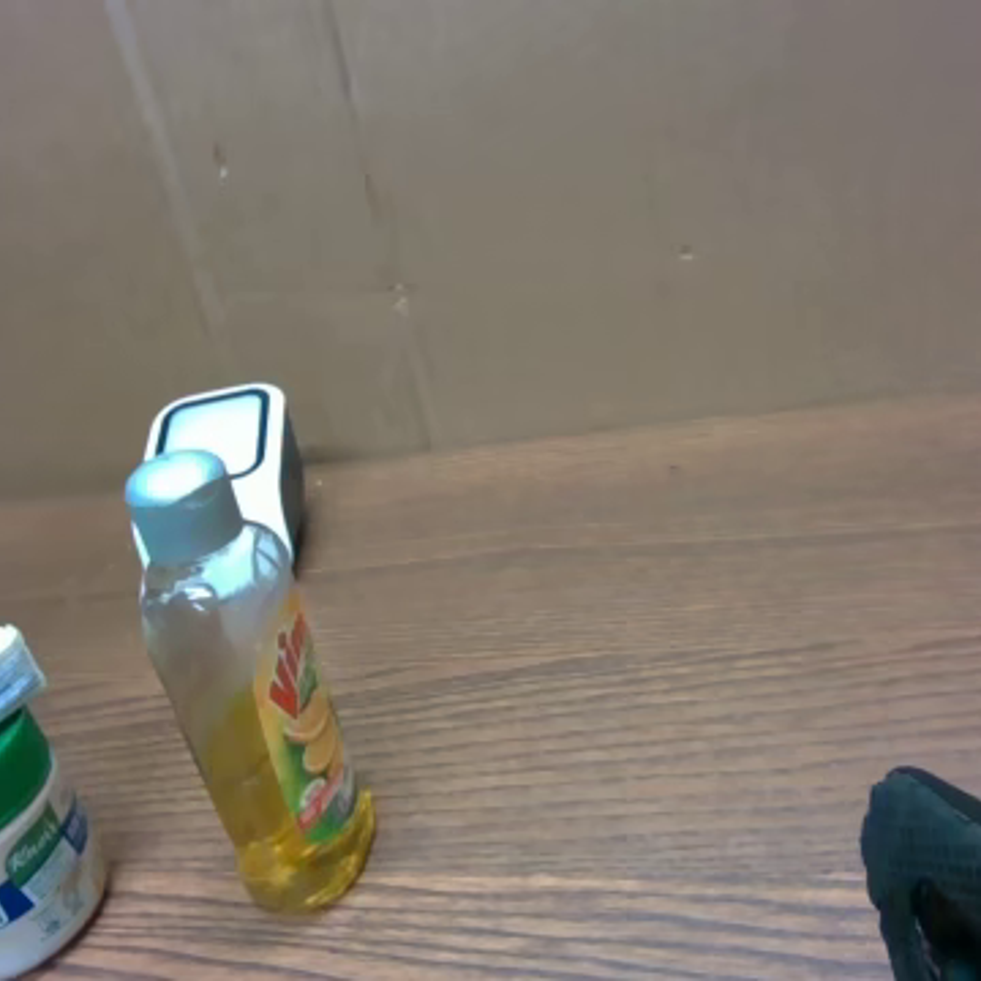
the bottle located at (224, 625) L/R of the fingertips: left
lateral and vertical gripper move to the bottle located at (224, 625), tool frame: left by 66 mm, down by 75 mm
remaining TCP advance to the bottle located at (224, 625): 149 mm
